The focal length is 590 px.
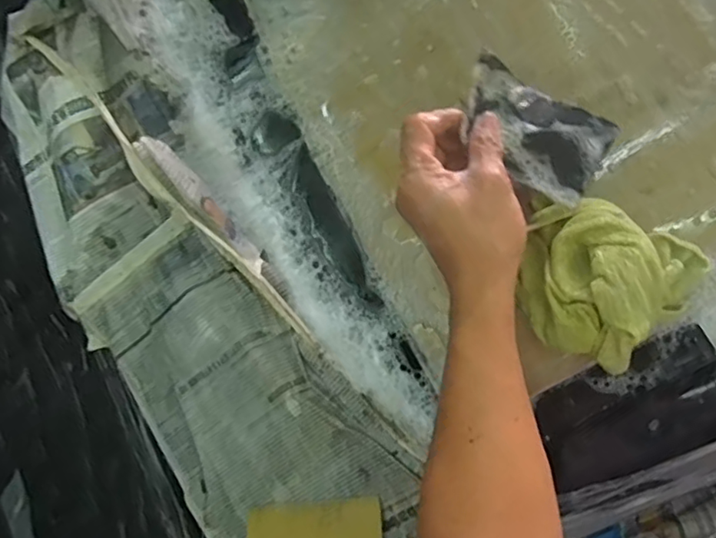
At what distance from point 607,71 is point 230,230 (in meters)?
0.35

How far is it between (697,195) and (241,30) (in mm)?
439

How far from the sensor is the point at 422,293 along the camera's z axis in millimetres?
497

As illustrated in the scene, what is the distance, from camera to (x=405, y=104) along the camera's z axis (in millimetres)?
517

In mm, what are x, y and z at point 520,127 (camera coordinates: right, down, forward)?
(117, -98, 404)

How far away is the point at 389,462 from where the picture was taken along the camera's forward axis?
1.659 feet

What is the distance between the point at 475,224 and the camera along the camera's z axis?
364 millimetres

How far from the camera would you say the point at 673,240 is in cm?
43.0

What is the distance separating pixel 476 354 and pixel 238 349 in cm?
28.4

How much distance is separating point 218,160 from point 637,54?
38.3 centimetres

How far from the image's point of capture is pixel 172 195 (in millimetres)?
530

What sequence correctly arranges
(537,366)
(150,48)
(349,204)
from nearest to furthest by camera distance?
(537,366) < (349,204) < (150,48)

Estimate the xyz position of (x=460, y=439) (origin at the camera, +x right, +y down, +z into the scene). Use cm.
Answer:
(6.5, 10.5, 34.6)

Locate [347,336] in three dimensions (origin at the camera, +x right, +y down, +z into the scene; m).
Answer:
(-0.005, 0.061, 0.520)

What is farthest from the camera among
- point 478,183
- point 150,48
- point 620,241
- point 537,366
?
point 150,48

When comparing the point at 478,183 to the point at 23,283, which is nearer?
the point at 478,183

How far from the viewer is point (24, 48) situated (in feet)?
2.08

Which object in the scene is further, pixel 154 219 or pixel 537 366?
pixel 154 219

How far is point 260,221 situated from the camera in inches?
21.92

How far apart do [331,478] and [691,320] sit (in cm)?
34.2

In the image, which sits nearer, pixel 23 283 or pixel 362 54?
pixel 362 54

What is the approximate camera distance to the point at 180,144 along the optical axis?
1.978 ft

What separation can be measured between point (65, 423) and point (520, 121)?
58.6cm
